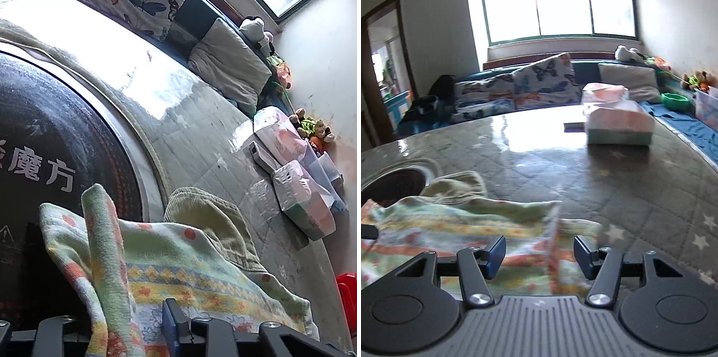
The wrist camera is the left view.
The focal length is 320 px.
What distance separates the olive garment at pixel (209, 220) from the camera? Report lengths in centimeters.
25.7 cm

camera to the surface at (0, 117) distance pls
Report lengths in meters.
0.186 m

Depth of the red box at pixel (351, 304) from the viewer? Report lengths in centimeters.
123.6 cm

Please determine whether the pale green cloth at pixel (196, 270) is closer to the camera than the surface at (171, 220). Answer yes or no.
Yes

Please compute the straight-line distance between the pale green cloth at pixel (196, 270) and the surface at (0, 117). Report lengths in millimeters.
165 mm

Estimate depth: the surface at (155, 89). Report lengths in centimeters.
37.9 cm

